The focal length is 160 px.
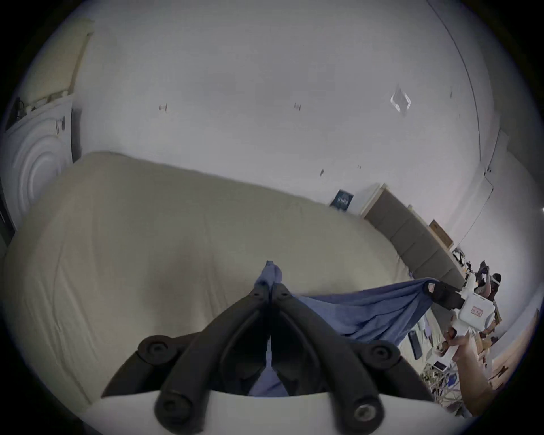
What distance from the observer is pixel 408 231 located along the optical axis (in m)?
0.84

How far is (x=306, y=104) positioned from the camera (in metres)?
0.69

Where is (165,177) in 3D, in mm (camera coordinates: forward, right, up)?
(593, -472, 180)

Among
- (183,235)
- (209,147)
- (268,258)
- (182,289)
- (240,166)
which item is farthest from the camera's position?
(240,166)

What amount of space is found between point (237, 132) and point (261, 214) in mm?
436

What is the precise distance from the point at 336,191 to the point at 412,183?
1049 millimetres

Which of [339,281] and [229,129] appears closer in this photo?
[339,281]

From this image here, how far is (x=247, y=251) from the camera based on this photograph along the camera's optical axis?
47.6cm

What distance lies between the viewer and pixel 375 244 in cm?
88.2

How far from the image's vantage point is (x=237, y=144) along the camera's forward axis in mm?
758

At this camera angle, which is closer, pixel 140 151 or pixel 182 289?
pixel 182 289

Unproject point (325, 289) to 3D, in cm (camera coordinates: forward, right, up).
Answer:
(47.0, 17.1, -23.2)

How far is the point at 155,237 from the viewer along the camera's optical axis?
363 millimetres

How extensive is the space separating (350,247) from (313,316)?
30.68 inches

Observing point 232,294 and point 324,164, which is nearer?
point 232,294

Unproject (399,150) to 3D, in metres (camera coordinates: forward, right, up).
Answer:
(0.975, 1.051, 0.557)

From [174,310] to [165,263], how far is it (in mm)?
121

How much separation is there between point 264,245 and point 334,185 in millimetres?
787

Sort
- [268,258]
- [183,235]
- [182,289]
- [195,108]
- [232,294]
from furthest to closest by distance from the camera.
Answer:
[195,108]
[268,258]
[183,235]
[232,294]
[182,289]

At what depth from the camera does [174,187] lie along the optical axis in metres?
0.56

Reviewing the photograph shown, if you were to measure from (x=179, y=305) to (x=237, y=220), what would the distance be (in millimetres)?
359

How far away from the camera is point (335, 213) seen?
1.03 meters

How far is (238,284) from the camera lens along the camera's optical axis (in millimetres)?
375
